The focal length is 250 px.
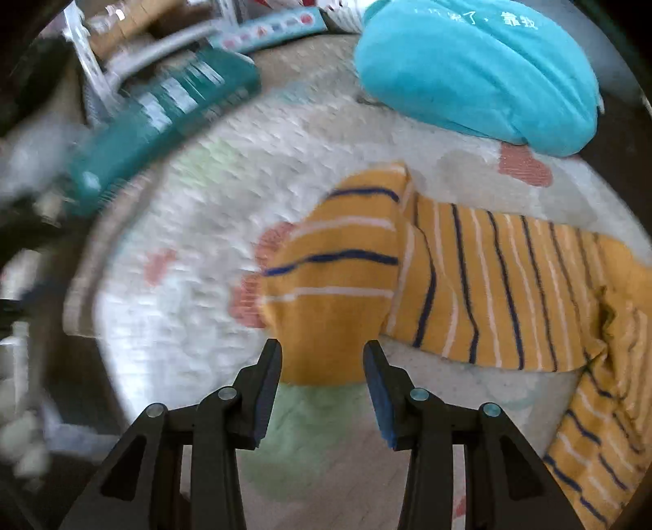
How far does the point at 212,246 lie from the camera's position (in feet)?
0.604

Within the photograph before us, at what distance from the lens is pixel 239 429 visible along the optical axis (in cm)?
6.1

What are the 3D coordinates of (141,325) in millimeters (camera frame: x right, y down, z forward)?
(-148, 37, 164)

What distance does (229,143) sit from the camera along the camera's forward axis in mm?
238

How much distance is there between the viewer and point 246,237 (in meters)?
0.186

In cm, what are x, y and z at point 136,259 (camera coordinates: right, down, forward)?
(-17.5, -2.0, 18.9)

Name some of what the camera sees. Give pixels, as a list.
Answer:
- turquoise cushion (476, 73)

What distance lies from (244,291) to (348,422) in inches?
4.25

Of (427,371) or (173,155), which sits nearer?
(427,371)

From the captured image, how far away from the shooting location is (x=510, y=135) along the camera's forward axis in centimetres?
21.1

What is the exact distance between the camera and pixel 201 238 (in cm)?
18.8

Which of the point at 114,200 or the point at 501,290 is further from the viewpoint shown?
the point at 114,200

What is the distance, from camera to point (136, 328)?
0.164 m

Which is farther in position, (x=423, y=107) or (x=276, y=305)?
(x=423, y=107)

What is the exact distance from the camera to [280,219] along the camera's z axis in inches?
7.54

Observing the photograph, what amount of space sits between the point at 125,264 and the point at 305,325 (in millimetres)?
196

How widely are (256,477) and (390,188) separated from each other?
0.693 ft

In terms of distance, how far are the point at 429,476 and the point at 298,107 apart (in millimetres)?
349
